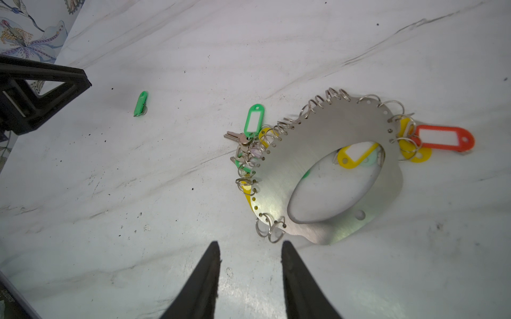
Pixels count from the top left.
[request] fingertips to the red-orange tag @ 440,137 under 11 cm?
[reply] No
[request] Is the yellow tag @ 359,151 less than 10 cm from the gripper's fingertips?
[reply] No
[request] Does the robot need to move its hand up or down, as its camera sees things, to point at the green tag @ 256,112? Tell me briefly.
[reply] Move the hand up.
[request] Operator question: is the green tag @ 256,112 to the gripper's left in this view?
[reply] No
[request] What's the distance from my viewpoint to the green tag @ 256,112? Tell me briefly.
[reply] Around 24.5 cm.
